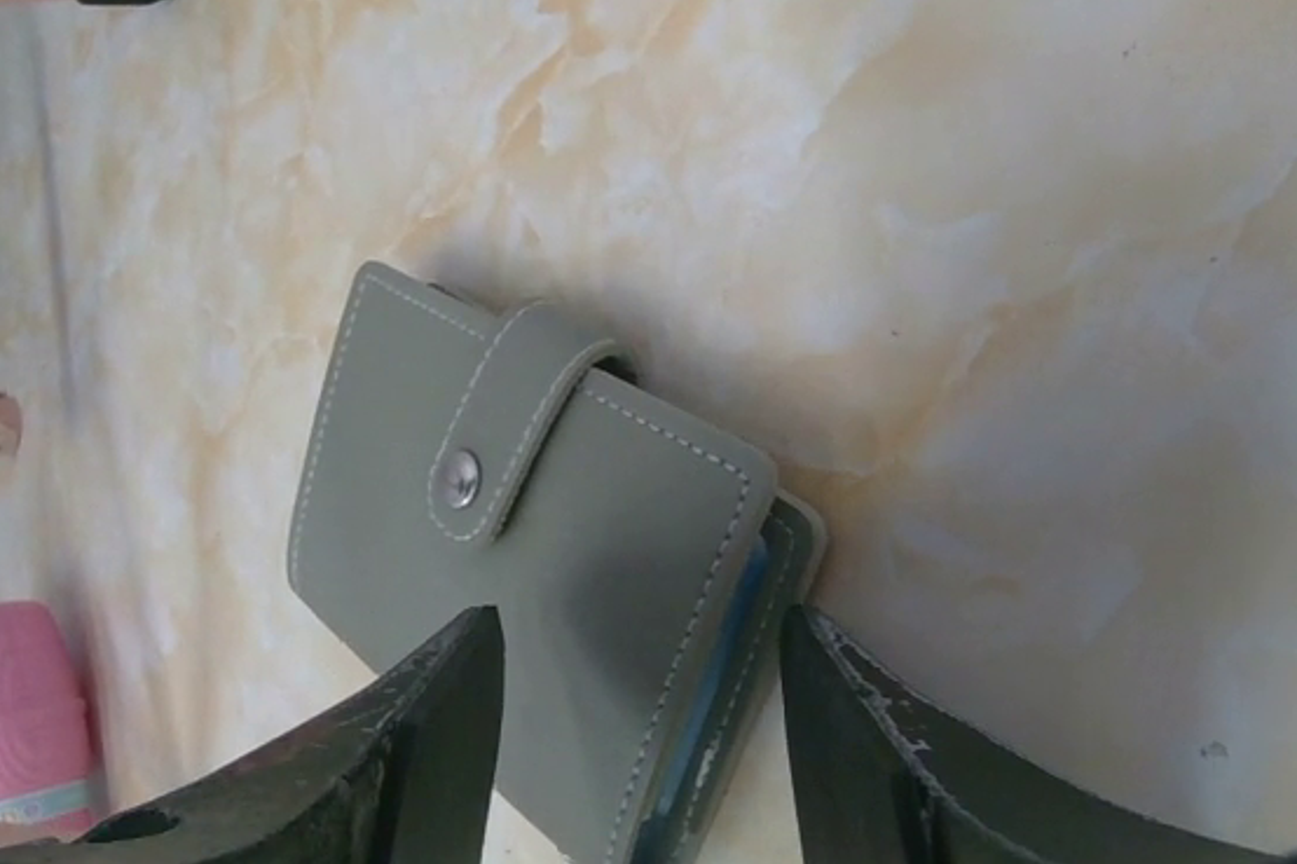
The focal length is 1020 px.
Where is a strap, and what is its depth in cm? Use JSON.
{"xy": [549, 350], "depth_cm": 15.9}
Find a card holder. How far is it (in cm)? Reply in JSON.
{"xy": [513, 485], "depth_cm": 16.1}
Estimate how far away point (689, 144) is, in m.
0.16
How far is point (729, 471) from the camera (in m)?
0.14
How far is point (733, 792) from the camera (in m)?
0.16
